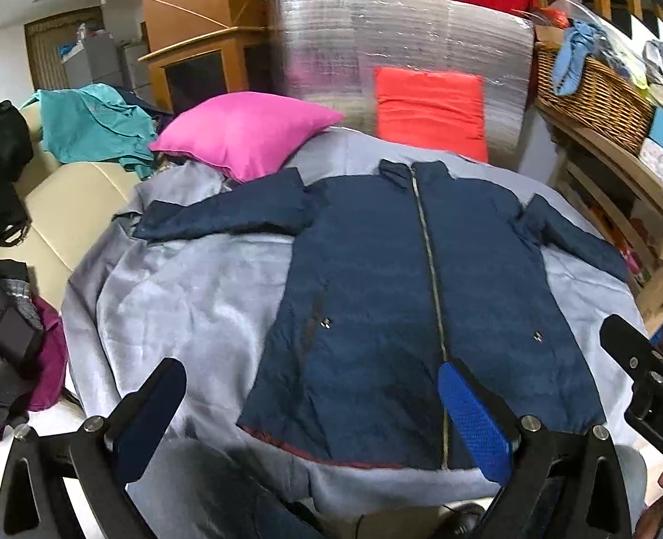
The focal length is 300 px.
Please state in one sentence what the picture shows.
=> The picture shows a navy zipped jacket laid flat on a grey cloth in a cluttered room, with black gripper parts in the foreground.
Distance of the spot at (362, 126) from the lens, in centimetres?
=> 111.6 cm
what is the distance from camera to the red cushion seen at (431, 107) minus the distance to the pink cushion seen at (244, 131)
(Unit: centimetres)
=> 27.3 cm
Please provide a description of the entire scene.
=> A garment with a long front zipper is spread out on a grey cloth, with black gripper parts visible along the lower edge of the view. Behind it are a bright pink cushion, a red cushion and a large item wrapped in clear plastic. Assorted fabrics lie on a cream-coloured seat to the left, and a wicker basket holding various items stands on a wooden surface to the right.
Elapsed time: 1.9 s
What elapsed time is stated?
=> 1.9 s
